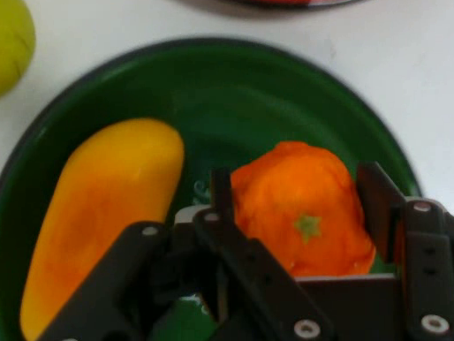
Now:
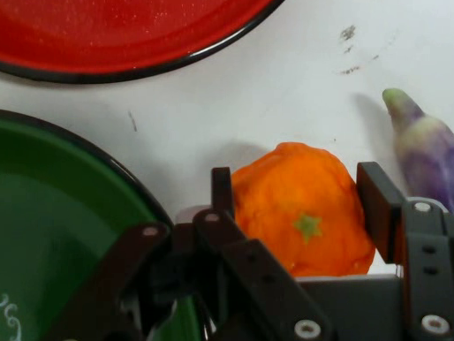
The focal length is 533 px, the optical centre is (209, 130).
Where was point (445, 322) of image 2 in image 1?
on the gripper
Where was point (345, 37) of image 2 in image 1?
out of view
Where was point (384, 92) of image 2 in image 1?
out of view
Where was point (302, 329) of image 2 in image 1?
on the gripper
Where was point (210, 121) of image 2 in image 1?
[395, 42]
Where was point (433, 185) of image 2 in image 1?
out of view
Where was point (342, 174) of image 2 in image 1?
moved
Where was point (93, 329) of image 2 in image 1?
on the gripper
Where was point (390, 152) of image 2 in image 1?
out of view
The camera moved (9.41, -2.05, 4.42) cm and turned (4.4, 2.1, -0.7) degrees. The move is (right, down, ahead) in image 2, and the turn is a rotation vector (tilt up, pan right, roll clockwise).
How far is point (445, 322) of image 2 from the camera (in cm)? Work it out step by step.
Match in image 1: it moves with the camera, so can't triangulate
Depth by eye ≈ 9.3 cm
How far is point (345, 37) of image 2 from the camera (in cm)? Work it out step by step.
Match in image 1: out of view, so can't triangulate
Depth by eye ≈ 28.0 cm
